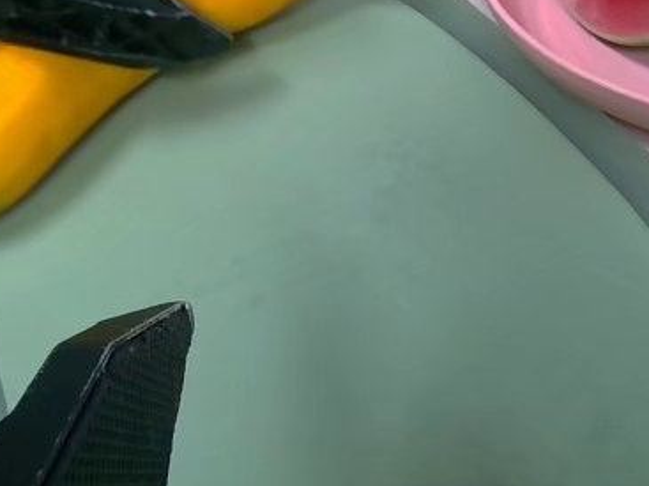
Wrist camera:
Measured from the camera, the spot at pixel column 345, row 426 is 6.6 inches away.
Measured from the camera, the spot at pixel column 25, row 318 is 8.1 inches away.
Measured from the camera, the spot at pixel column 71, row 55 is 9.2 inches away.
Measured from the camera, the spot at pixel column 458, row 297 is 7.3 inches away.
